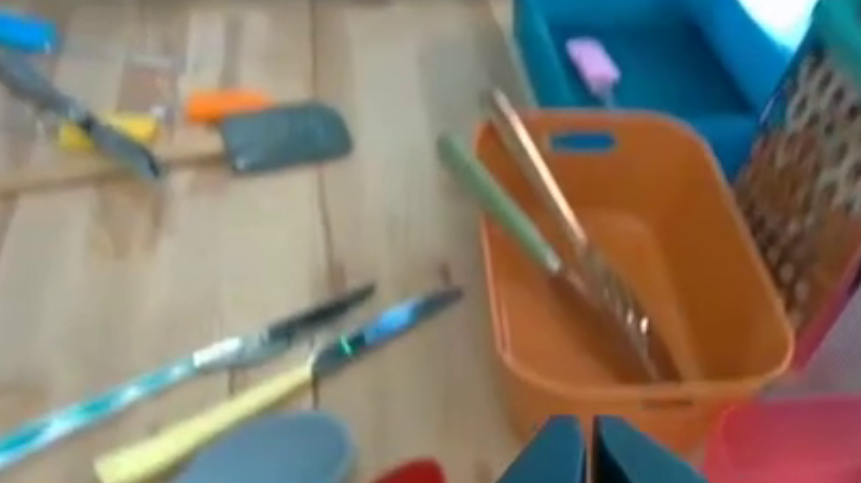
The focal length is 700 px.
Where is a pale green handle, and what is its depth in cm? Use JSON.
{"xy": [467, 168], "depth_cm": 40.1}
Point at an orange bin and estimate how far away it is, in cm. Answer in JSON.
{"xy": [630, 162], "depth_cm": 45.7}
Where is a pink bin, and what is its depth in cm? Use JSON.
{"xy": [806, 456], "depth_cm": 37.6}
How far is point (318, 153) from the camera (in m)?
0.493
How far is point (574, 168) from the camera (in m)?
0.456
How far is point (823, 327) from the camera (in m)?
0.364
